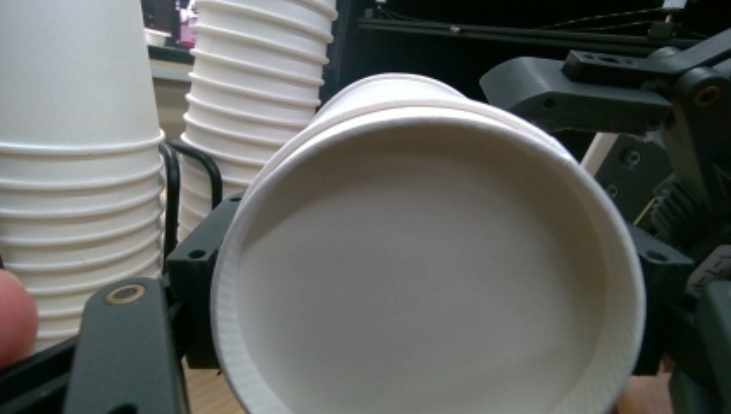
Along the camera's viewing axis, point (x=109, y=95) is 6.5 inches out.
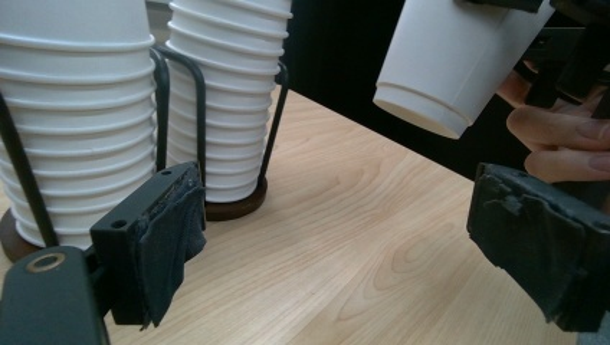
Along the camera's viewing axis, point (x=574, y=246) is 2.6 inches out.
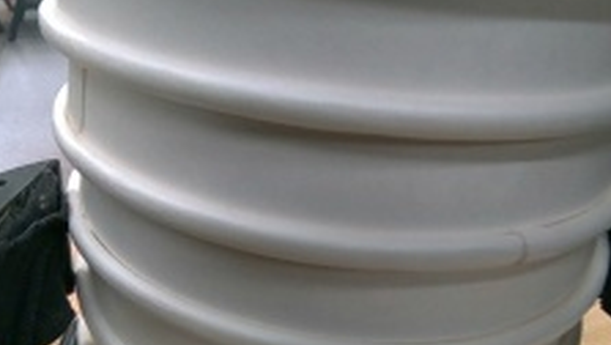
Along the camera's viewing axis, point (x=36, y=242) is 3.2 inches out.
